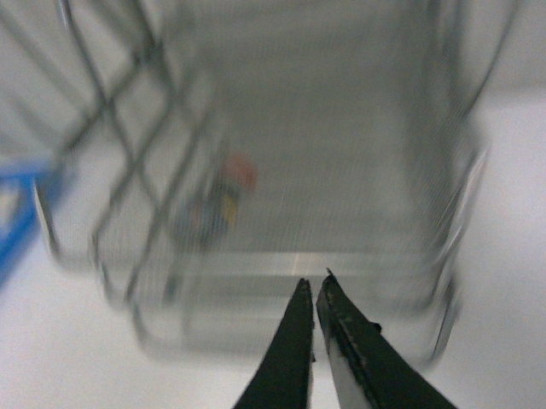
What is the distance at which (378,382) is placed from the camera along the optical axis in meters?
0.062

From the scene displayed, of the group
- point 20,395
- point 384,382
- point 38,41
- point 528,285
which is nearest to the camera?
point 384,382

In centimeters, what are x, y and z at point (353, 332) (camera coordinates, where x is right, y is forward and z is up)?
(1.8, 7.5, -2.8)

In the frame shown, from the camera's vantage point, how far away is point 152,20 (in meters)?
0.385

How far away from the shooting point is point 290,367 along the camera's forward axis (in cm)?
6.6

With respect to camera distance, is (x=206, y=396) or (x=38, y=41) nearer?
(x=206, y=396)

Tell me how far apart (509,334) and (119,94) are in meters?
0.380

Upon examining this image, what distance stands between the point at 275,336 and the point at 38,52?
1.768ft

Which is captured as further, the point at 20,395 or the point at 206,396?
the point at 20,395

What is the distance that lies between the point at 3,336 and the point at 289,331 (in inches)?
18.82

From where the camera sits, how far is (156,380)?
1.033 ft

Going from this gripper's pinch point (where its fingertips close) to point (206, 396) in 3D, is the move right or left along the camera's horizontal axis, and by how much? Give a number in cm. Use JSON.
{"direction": "left", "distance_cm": 6.6}

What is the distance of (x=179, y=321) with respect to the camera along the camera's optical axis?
34.6 centimetres

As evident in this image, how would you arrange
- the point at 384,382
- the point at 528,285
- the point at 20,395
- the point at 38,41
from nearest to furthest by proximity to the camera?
1. the point at 384,382
2. the point at 528,285
3. the point at 20,395
4. the point at 38,41

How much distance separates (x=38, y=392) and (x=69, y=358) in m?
0.039

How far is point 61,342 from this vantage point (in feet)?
1.226

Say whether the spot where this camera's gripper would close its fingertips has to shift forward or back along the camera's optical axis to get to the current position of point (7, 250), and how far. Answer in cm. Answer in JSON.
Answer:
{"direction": "forward", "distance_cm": 39.1}

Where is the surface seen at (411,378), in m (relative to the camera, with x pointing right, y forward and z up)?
(0.026, 0.063, -0.032)

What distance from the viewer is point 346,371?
0.245ft

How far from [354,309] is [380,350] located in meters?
0.014

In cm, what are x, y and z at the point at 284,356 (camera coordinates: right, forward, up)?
(0.2, 6.9, -3.0)

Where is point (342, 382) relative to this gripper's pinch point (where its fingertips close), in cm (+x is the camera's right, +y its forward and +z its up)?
(0.8, -2.1, -1.8)

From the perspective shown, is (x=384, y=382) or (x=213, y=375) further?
(x=213, y=375)

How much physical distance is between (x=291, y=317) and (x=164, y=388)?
0.937 ft

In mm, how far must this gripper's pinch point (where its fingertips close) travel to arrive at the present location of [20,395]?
403

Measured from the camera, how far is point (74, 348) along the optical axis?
36.4cm

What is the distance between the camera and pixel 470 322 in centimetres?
27.6
